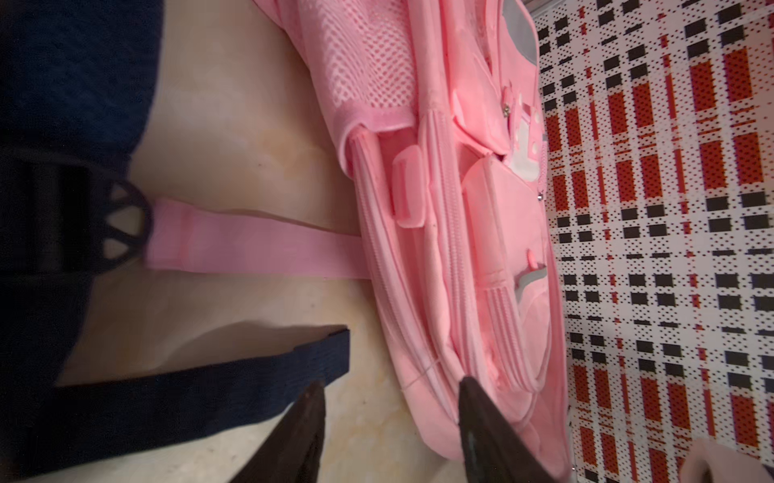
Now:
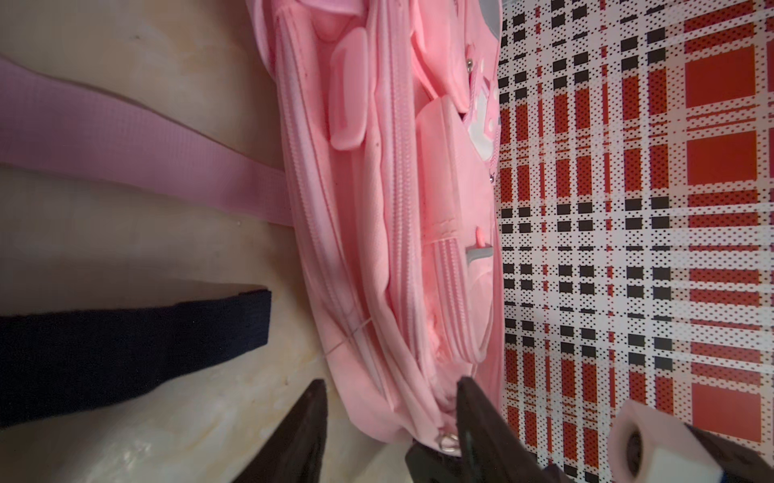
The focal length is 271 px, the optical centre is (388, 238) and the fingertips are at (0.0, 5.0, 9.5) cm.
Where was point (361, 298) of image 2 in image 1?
[430, 343]
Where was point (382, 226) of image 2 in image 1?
[443, 287]
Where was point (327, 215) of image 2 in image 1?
[399, 279]
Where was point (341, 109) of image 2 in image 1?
[404, 202]
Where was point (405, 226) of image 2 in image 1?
[461, 285]
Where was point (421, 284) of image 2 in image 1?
[478, 327]
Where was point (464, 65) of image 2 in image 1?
[501, 115]
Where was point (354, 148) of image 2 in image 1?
[416, 227]
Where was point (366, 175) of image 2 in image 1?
[426, 247]
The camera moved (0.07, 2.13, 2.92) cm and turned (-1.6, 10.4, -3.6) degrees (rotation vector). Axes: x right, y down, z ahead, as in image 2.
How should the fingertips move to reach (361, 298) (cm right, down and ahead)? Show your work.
Match in image 1: (430, 343)
Lens distortion: small, but non-square pixels can throw off triangulation
Depth by eye: about 11.9 cm
Right of the camera = (x - centre x) * depth / focal length = (361 - 388) * 11.9 / 271 = -1.2 cm
Down from the camera = (y - centre y) * depth / focal length = (298 - 238) * 11.9 / 271 = 2.6 cm
Offset = (right, down, depth) - fingertips = (-1.2, 2.6, 11.9) - (0.0, 5.0, 9.5) = (-1.2, -2.4, 2.4) cm
Between the fingers? no
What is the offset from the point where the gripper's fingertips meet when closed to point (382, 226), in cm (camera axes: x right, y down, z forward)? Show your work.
Match in image 1: (443, 287)
Lens distortion: small, but non-square pixels can throw off triangulation
Depth by eye: about 10.5 cm
Right of the camera = (x - centre x) * depth / focal length = (382 - 388) * 10.5 / 271 = -0.2 cm
Down from the camera = (y - centre y) * depth / focal length = (226 - 238) * 10.5 / 271 = -0.5 cm
Offset = (right, down, depth) - fingertips = (-0.2, -0.5, 10.5) - (0.0, 5.0, 9.5) = (-0.2, -5.5, 1.0) cm
Between the fingers? no
